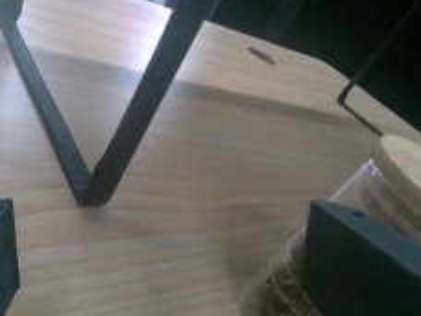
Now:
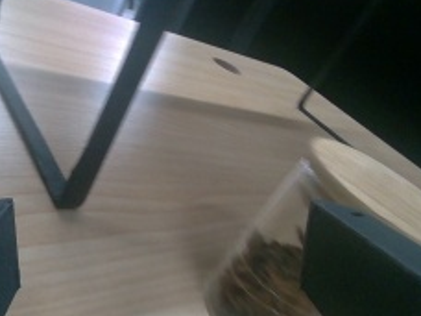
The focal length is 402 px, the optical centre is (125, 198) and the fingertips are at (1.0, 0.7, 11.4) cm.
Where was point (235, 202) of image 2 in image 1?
[273, 202]
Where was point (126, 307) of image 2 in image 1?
out of view
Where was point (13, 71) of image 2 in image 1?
[38, 55]
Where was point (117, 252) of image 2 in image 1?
[145, 256]
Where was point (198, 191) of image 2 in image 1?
[234, 189]
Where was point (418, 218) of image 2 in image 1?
out of view
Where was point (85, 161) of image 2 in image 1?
[112, 154]
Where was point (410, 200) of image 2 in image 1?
out of view
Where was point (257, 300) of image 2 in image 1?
out of view
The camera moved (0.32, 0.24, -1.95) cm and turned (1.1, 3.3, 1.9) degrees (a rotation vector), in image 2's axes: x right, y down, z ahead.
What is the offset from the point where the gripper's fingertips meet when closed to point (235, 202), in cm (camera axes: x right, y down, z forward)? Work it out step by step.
In image 1: (273, 202)
Lens distortion: small, but the parallax is too slight for a reliable depth
Depth ≈ 28.0 cm
Right of the camera = (x − centre x) × depth / focal length = (235 − 125) × 28.0 / 402 = 7.7 cm
Down from the camera = (y − centre y) × depth / focal length = (202 − 198) × 28.0 / 402 = 0.3 cm
Offset = (right, down, depth) − fingertips = (7.7, 0.3, 28.0) − (1.0, 0.7, 11.4) = (6.7, -0.4, 16.6) cm
Between the fingers? no
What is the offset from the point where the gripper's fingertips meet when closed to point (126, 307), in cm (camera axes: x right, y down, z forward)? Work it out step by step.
In image 1: out of view, so can't triangulate
Depth ≈ 17.1 cm
Right of the camera = (x − centre x) × depth / focal length = (126 − 125) × 17.1 / 402 = 0.0 cm
Down from the camera = (y − centre y) × depth / focal length = (307 − 198) × 17.1 / 402 = 4.6 cm
Offset = (right, down, depth) − fingertips = (0.0, 4.6, 17.1) − (1.0, 0.7, 11.4) = (-1.0, 3.9, 5.7) cm
Between the fingers? no
